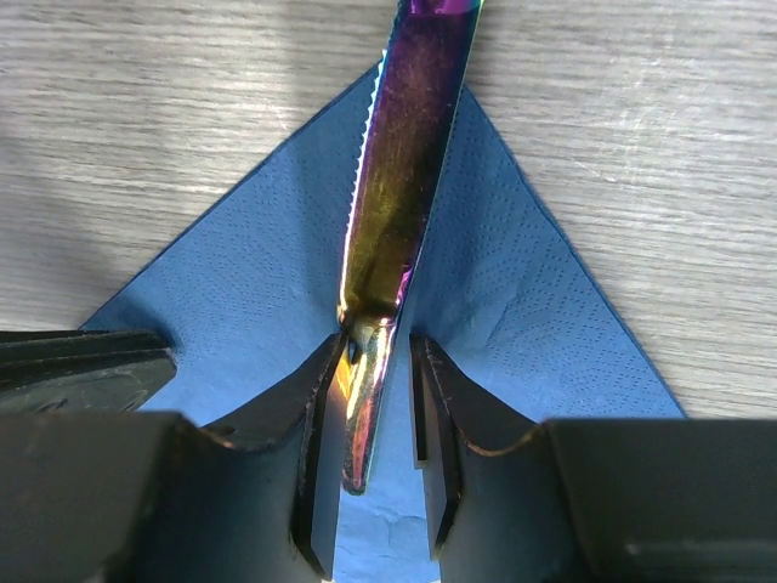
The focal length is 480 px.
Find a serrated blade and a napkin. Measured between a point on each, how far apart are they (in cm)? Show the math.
Serrated blade: at (421, 67), depth ~ 9.3 cm
Napkin: at (240, 292), depth ~ 14.7 cm
Gap in the image plane ~ 6.9 cm
Depth gap = 14.7 - 9.3 = 5.4 cm
Straight-line distance = sqrt(gap in the image plane**2 + depth gap**2) = sqrt(6.9**2 + 5.4**2) = 8.8 cm
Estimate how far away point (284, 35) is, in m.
0.10
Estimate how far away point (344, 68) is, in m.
0.10
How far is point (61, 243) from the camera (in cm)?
14.7
